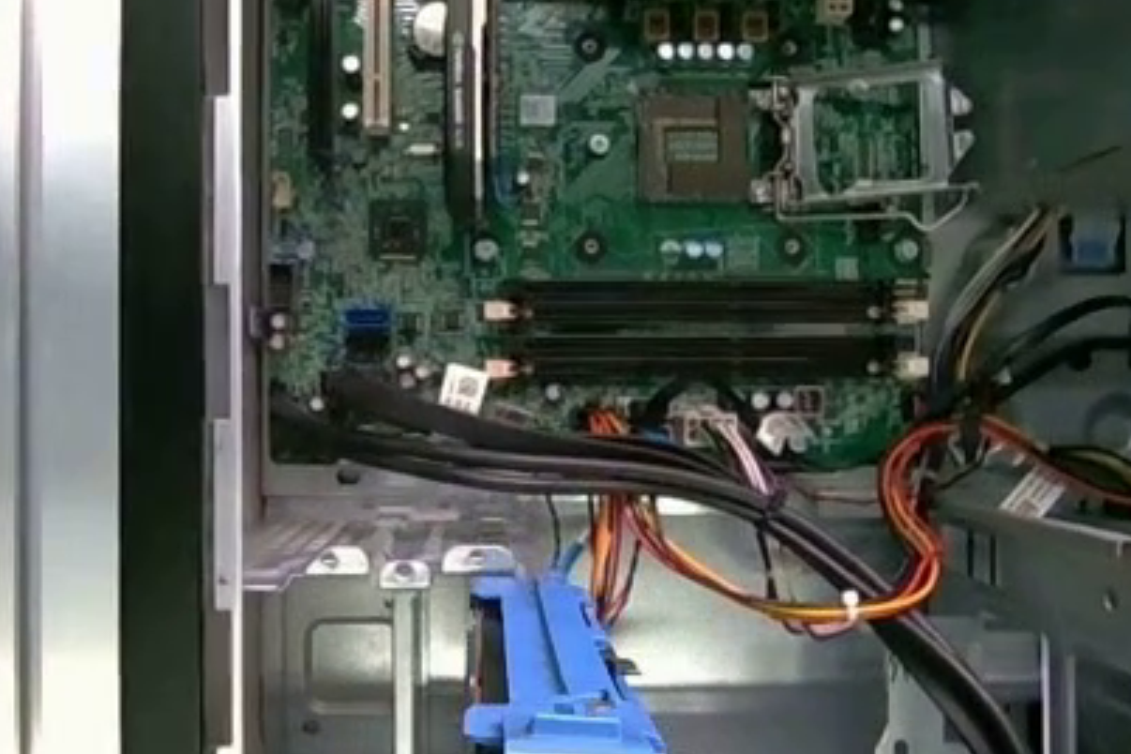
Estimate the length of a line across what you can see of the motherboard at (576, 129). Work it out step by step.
True span ≈ 24.7 cm
Endpoints: (267, 101), (947, 164)
Apparent span = √((947 - 267)² + (164 - 101)²) = 683 px
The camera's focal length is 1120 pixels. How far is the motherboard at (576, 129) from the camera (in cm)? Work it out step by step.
Depth = focal length · true span / apparent span = 1120 · 24.7 / 683 = 40.5 cm
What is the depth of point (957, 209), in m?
0.392
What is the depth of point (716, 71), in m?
0.414
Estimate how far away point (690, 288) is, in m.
0.408
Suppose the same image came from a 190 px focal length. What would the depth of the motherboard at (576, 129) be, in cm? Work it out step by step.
Depth = focal length · true span / apparent span = 190 · 24.7 / 683 = 6.9 cm
